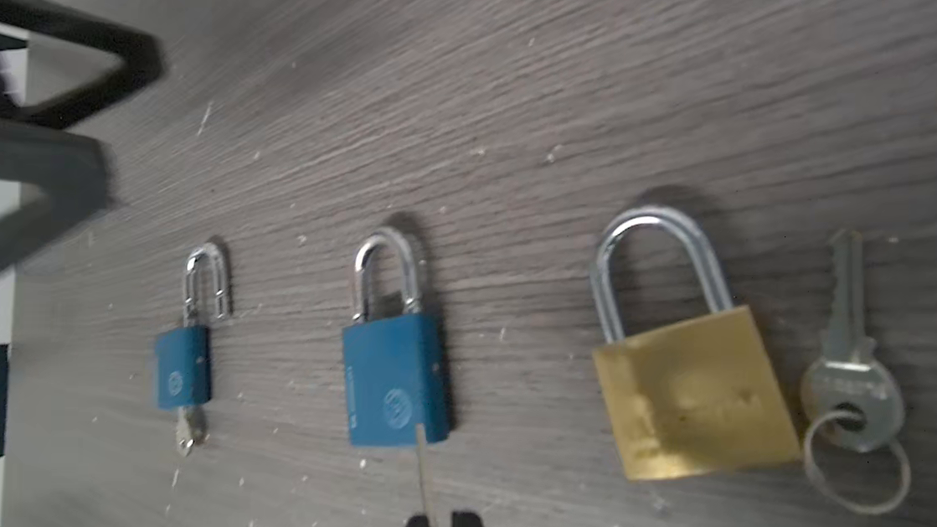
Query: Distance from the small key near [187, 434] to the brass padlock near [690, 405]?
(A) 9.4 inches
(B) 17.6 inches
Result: (A)
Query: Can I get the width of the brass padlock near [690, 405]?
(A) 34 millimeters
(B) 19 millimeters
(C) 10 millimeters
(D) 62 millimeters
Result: (A)
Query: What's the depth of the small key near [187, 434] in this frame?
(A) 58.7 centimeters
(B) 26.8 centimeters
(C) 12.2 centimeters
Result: (B)
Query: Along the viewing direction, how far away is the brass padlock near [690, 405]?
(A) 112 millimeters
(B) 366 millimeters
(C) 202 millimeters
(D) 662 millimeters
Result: (A)
